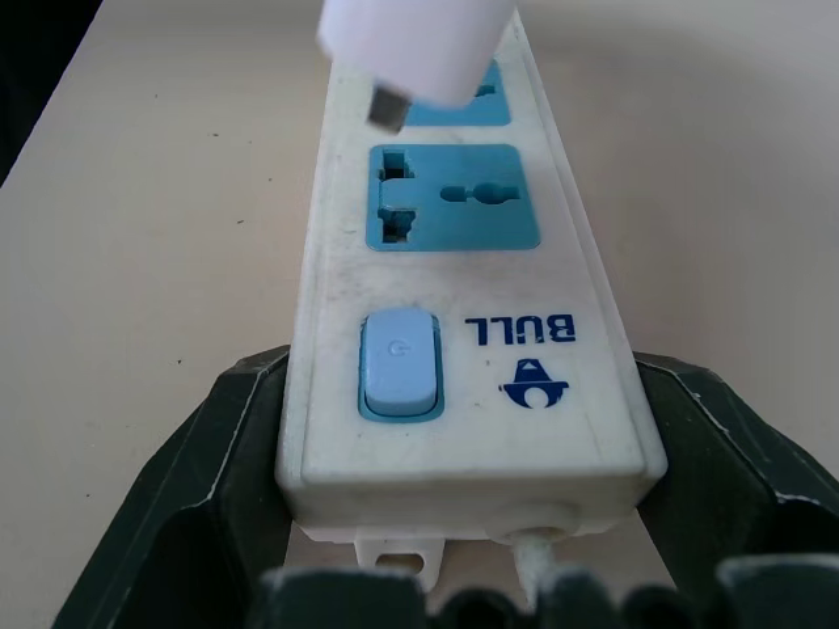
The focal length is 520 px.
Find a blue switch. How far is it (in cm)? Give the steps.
Location: (397, 353)
Edge pixels: (362, 362), (435, 362)
Apparent size = 435 - 362 = 73 px
Actual size ≈ 1.1 cm
Distance = focal length × actual size / apparent size = 520 × 1.1 / 73 = 7.8 cm
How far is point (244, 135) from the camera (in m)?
0.175
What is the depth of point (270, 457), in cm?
7.3
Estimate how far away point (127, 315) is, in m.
0.128
